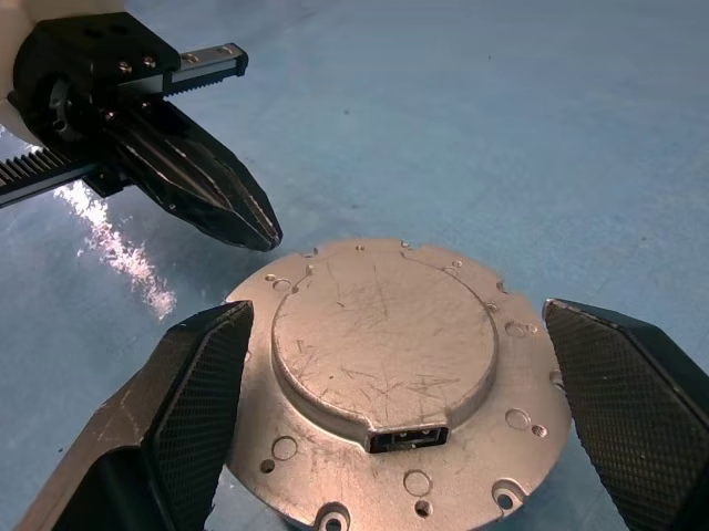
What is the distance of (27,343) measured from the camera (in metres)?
0.202

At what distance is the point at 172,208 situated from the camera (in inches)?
5.65

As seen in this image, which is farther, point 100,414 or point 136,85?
point 136,85

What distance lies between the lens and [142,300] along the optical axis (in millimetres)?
208

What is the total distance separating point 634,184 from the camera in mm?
203

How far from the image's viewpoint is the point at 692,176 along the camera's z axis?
0.199m

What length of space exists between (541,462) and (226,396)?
62mm

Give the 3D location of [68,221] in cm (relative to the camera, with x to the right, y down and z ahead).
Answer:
(-17.4, -2.8, 26.9)

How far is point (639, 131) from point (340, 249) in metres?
0.200

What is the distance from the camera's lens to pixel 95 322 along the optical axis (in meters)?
0.204

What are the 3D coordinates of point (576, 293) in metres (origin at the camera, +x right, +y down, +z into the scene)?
(0.088, 0.010, 0.168)

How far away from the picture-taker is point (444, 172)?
0.769 ft

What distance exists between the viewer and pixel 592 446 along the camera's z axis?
8.2 centimetres

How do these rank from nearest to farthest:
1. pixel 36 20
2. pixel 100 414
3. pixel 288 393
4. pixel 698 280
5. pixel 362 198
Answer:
pixel 100 414 < pixel 288 393 < pixel 36 20 < pixel 698 280 < pixel 362 198

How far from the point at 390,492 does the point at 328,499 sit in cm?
1.1

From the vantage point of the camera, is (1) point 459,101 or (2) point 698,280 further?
(1) point 459,101

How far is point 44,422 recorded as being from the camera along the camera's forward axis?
0.170 meters

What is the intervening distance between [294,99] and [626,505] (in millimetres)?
320

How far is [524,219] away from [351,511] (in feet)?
0.522

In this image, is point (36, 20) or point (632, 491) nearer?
point (632, 491)

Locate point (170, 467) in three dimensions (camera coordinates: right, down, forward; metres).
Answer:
(-0.026, 0.029, 0.062)

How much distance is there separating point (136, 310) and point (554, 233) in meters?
0.193

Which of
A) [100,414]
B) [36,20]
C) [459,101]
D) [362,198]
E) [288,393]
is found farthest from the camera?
[459,101]
